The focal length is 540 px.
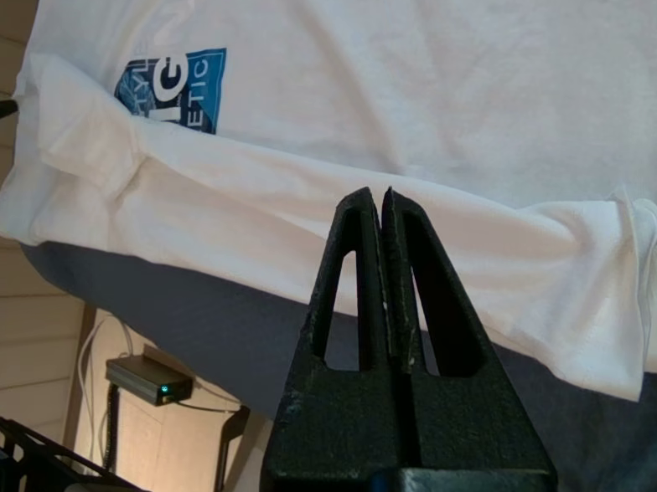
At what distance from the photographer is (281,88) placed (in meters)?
0.390

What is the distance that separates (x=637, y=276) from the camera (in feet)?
0.699

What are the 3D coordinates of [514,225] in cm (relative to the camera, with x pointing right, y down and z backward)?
(9.0, -1.0, -25.7)

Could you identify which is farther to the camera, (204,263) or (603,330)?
(204,263)

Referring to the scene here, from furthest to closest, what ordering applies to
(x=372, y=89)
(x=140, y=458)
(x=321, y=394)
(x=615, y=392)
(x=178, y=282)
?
(x=140, y=458) → (x=178, y=282) → (x=372, y=89) → (x=615, y=392) → (x=321, y=394)

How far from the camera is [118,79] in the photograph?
0.507m

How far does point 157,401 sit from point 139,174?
980 mm

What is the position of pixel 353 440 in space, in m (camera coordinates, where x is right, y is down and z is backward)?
(0.003, 0.026, -0.073)

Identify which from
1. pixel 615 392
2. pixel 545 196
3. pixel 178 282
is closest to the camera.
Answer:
pixel 615 392

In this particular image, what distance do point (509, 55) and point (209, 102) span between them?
0.801 ft

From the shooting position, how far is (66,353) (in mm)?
1650

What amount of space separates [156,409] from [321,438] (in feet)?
4.953

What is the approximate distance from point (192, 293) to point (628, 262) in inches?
13.20

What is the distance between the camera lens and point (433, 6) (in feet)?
1.065

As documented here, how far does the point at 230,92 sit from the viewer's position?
421mm

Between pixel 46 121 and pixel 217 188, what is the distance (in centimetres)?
24.6

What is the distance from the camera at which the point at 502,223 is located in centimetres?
26.2

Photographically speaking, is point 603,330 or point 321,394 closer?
point 321,394

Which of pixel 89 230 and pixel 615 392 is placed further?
pixel 89 230

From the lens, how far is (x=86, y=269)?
1.827 feet

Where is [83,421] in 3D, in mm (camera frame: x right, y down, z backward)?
(-771, 552, -1698)

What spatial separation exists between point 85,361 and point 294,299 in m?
1.543

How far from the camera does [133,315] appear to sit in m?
0.528
